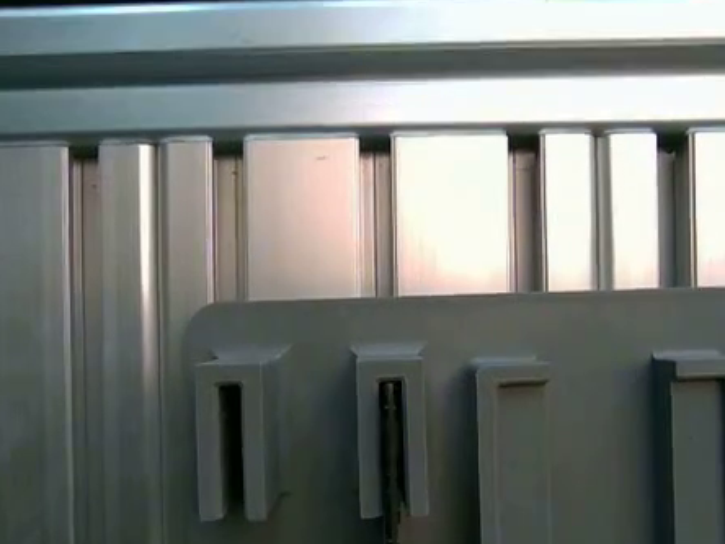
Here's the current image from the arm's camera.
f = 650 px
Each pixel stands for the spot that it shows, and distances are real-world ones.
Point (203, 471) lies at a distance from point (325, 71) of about 109 millimeters.
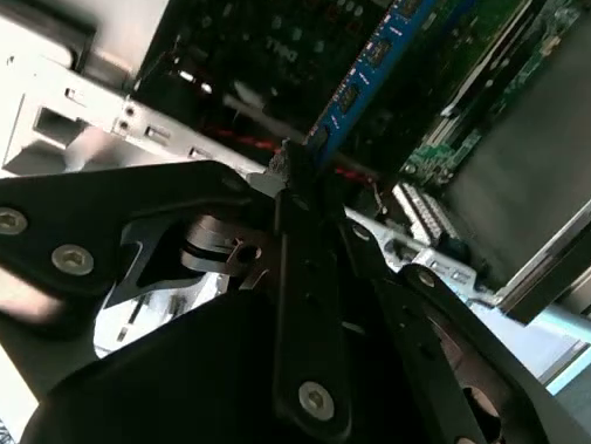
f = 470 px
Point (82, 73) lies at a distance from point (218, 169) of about 121 millimeters.
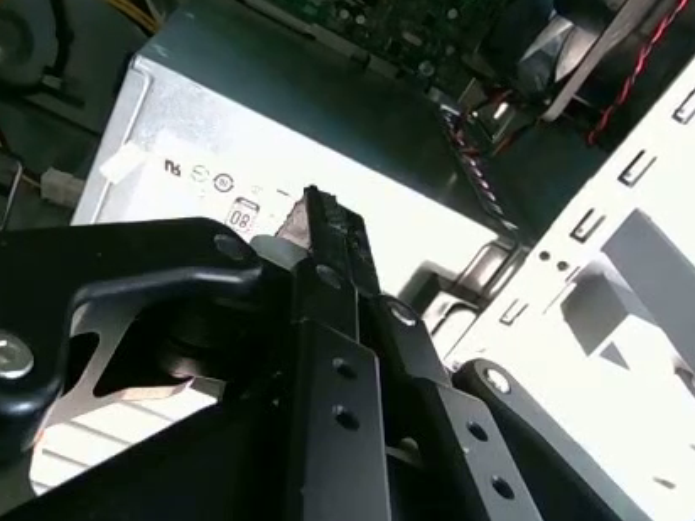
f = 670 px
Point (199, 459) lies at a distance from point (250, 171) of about 148 millimeters.
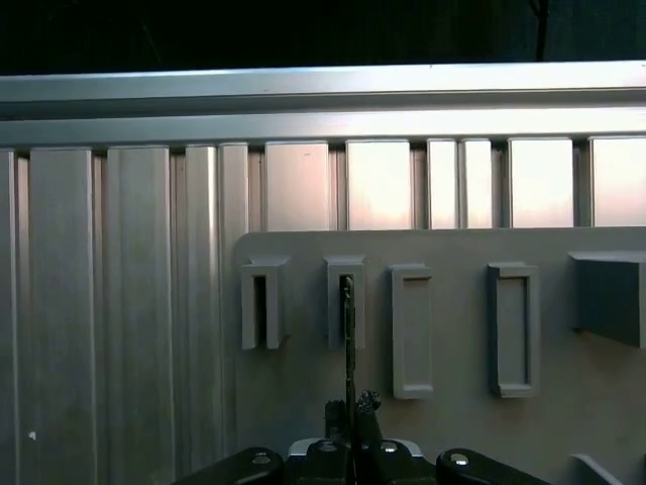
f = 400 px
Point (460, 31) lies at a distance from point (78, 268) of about 1074 millimeters.
